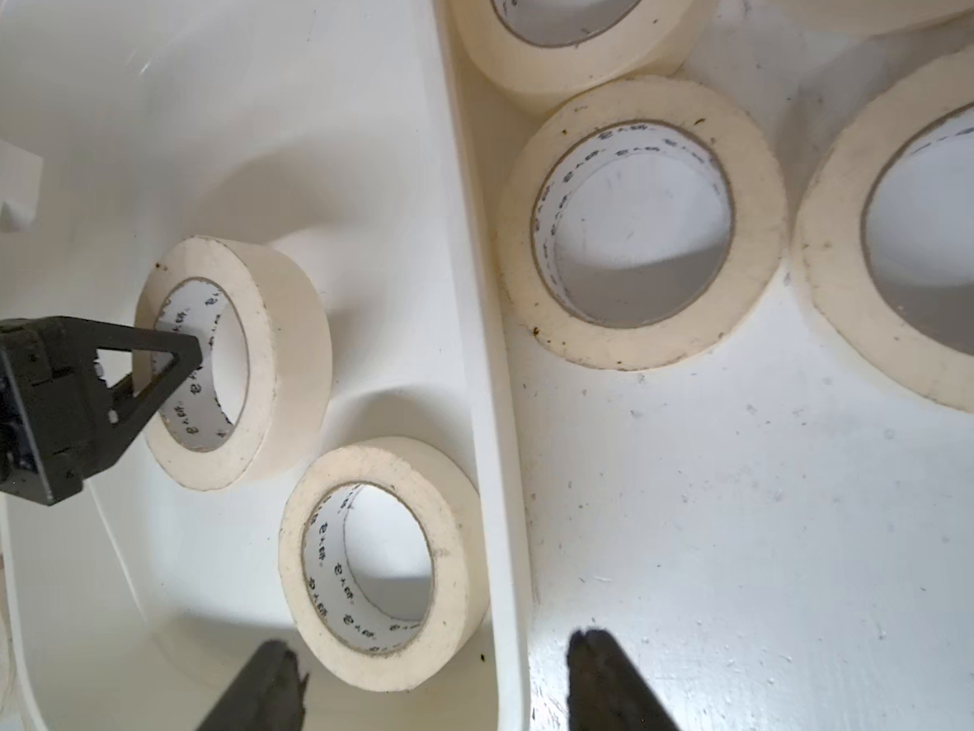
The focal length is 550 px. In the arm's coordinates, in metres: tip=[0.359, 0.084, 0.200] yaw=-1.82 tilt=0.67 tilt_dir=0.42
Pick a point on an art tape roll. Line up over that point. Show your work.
Art tape roll: pixel (381, 651)
Spot straight below the gripper: (597, 492)
Gap right in the picture ≈ -0.100 m
Gap up in the picture ≈ -0.077 m
Picture right, in the arm's axes = (cos(yaw), sin(yaw)) = (cos(-1.82), sin(-1.82)) = (-0.247, -0.969)
Picture up, in the arm's axes = (-sin(yaw), cos(yaw)) = (0.969, -0.247)
Move = gap right × picture right + gap up × picture up = -0.100 × (-0.247, -0.969) + (-0.077) × (0.969, -0.247) = (-0.050, 0.116) m
Goal = tip + move = (0.359, 0.084) + (-0.050, 0.116) = (0.309, 0.200) m
Length of the move = √((-0.050)² + 0.116²) = 0.126 m
Lined up to begin with (within 0.02 m)? 0.126 ≥ 0.02, so no
